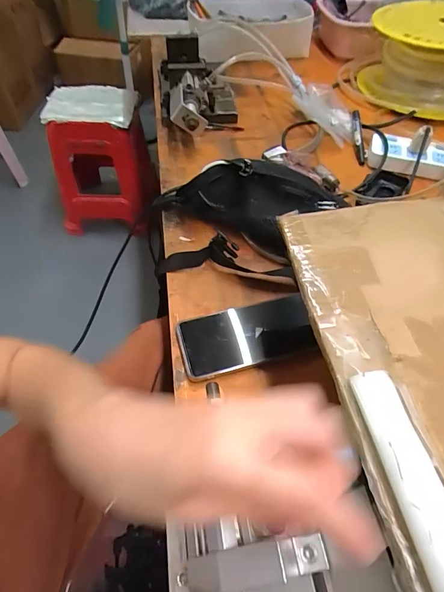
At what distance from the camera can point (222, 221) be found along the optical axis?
1.706ft

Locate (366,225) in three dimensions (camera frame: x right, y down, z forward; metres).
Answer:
(0.136, -0.066, 0.340)

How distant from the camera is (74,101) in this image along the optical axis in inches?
54.08

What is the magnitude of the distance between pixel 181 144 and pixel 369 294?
555 millimetres

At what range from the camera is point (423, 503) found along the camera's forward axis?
18.2 cm

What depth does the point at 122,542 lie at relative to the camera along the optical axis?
47.7 centimetres

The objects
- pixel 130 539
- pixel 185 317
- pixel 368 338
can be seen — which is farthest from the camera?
pixel 130 539

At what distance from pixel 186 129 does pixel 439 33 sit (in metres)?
0.510

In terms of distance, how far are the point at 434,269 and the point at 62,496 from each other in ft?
1.633

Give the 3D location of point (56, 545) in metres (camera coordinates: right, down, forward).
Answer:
(-0.201, 0.302, 0.438)

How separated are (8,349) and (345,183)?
23.07 inches

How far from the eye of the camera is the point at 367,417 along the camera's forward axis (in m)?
0.212

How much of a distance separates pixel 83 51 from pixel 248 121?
2155 mm

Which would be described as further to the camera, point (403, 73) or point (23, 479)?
point (403, 73)

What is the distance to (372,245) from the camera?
0.320 m

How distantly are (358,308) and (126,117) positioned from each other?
130.9cm

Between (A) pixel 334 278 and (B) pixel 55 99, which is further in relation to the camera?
(B) pixel 55 99

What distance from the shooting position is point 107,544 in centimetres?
46.6

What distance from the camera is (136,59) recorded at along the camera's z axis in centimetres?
237.0

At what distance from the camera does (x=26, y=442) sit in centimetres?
46.4

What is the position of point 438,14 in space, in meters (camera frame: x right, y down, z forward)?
(0.411, -0.536, 0.687)

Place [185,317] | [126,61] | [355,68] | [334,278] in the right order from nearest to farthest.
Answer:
[334,278] → [185,317] → [355,68] → [126,61]

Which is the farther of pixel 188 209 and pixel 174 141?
pixel 174 141
